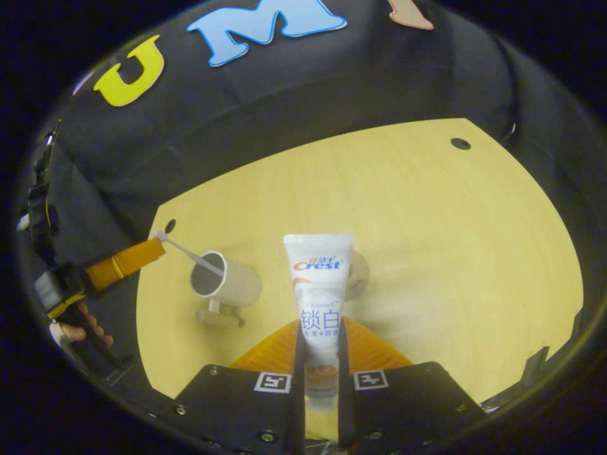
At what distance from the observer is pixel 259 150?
1.829ft

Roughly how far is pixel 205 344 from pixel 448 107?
94.8cm

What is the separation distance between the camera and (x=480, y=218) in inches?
10.05

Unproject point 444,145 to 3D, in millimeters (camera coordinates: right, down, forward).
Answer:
(345, -240, 378)

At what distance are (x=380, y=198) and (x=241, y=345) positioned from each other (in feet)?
1.303

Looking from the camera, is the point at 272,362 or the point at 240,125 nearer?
the point at 272,362

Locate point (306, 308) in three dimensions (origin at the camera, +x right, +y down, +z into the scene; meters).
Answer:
(0.001, 0.057, 0.117)

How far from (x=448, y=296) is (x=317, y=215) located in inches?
11.05

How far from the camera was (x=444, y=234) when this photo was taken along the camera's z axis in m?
0.273

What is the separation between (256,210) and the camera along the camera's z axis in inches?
17.80

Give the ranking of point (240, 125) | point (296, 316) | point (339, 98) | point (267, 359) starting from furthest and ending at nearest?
1. point (240, 125)
2. point (339, 98)
3. point (296, 316)
4. point (267, 359)

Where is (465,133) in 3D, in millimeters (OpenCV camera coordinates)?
(452, -315, 378)

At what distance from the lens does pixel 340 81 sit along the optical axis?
374 millimetres

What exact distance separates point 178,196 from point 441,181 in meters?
0.833

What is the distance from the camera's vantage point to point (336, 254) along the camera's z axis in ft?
0.371

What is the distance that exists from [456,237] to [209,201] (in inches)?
24.09

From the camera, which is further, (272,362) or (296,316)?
(296,316)

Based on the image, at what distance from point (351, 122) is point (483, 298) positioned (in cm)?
55.7

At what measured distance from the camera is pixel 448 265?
0.245 m

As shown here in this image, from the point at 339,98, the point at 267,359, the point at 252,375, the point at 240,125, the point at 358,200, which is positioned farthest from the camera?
the point at 240,125

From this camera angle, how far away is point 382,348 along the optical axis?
0.088 m

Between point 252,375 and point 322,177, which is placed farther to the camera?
point 322,177

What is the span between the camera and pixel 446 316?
0.682 feet
